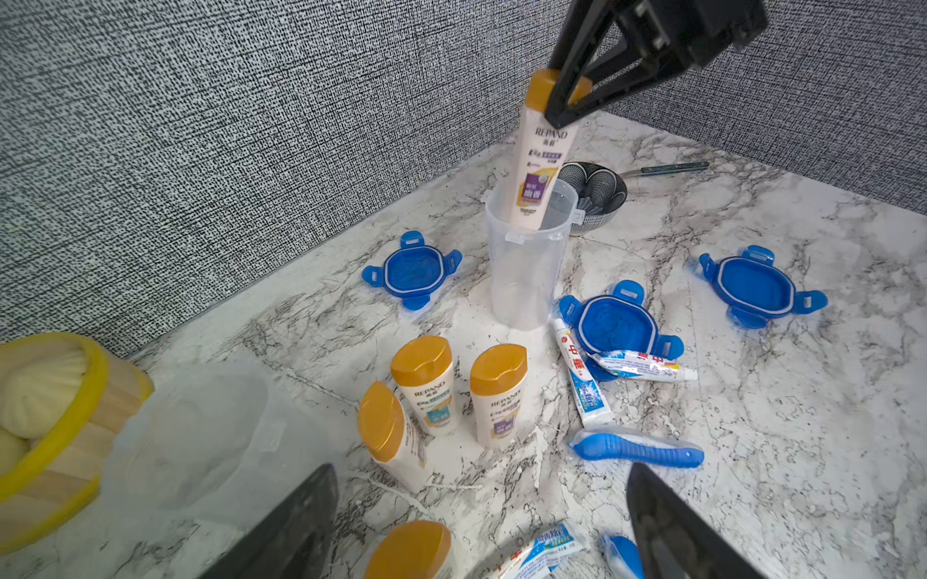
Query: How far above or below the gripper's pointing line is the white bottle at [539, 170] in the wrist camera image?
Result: About 0.057 m up.
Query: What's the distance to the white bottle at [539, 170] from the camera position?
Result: The depth is 0.237 m.
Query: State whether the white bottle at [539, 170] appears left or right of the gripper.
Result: Going by the photo, right.
